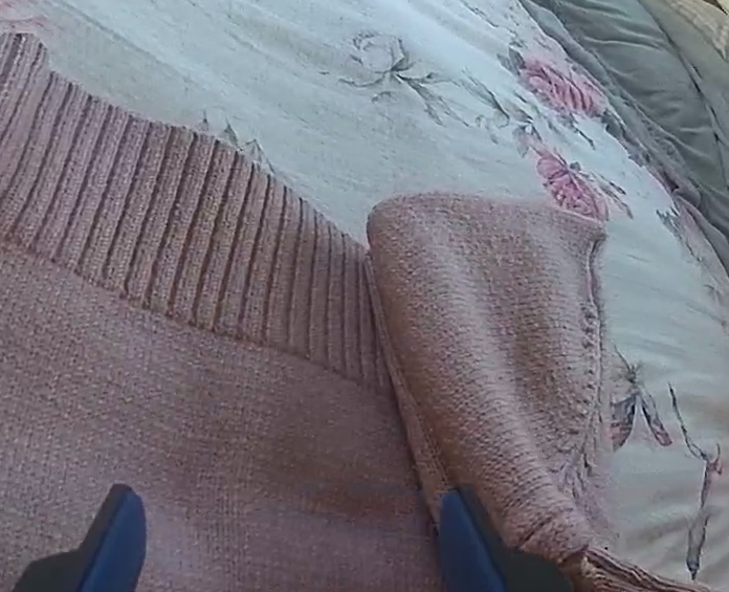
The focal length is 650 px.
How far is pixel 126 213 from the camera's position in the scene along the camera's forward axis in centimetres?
20.6

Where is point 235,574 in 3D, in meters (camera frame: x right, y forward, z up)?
(-0.036, 0.168, -0.079)

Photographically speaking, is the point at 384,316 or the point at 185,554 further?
the point at 384,316

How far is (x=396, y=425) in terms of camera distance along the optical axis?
0.241m

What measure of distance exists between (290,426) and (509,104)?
0.396 m

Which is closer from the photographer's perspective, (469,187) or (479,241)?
(479,241)

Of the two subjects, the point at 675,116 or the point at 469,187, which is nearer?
the point at 469,187

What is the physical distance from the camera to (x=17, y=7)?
0.221m

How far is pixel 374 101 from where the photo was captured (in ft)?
1.266

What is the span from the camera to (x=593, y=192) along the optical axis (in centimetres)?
50.3

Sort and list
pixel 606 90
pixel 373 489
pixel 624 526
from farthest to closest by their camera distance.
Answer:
1. pixel 606 90
2. pixel 624 526
3. pixel 373 489

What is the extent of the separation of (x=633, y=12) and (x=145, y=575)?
110.4 cm

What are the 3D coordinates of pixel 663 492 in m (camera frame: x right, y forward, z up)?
(0.203, 0.383, -0.126)

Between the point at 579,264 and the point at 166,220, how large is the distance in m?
0.188

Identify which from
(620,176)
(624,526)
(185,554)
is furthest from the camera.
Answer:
(620,176)

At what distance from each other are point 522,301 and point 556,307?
0.068 ft

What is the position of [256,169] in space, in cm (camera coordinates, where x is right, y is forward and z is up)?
(-4.1, 24.4, 4.9)

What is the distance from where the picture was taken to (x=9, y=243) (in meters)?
0.173

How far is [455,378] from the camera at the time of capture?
0.213 m

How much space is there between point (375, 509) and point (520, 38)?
708mm

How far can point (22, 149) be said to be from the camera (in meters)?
0.182

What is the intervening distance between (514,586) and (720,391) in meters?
0.500

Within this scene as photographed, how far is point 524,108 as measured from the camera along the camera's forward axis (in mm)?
534
